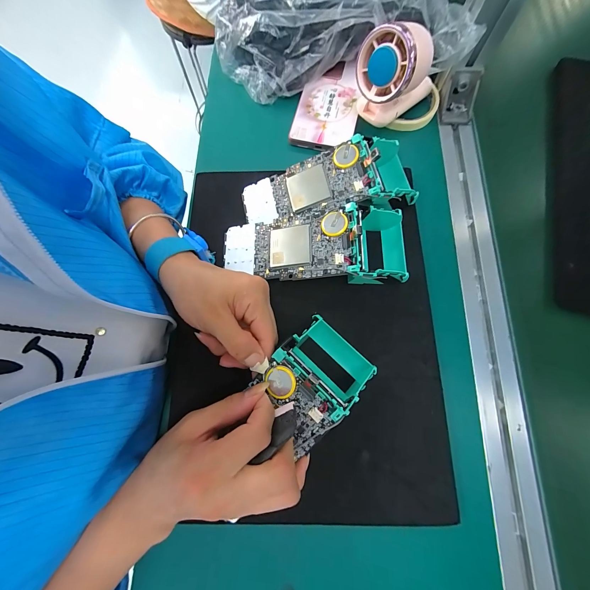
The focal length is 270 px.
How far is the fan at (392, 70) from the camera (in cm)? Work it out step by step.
Edges: (397, 22), (397, 130)
Real size ~ 11.6 cm
Apparent size = 130 - 22 = 108 px
Depth = focal length * real size / apparent size = 270 * 11.6 / 108 = 29.0 cm
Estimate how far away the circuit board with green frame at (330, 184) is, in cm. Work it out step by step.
Edges: (242, 193), (404, 171)
Real size ~ 16.5 cm
Apparent size = sqrt((404 - 242)**2 + (193 - 171)**2) = 163 px
Depth = focal length * real size / apparent size = 270 * 16.5 / 163 = 27.3 cm
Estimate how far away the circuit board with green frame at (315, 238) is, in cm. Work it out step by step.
Edges: (224, 244), (404, 244)
Real size ~ 17.3 cm
Apparent size = 404 - 224 = 180 px
Depth = focal length * real size / apparent size = 270 * 17.3 / 180 = 25.9 cm
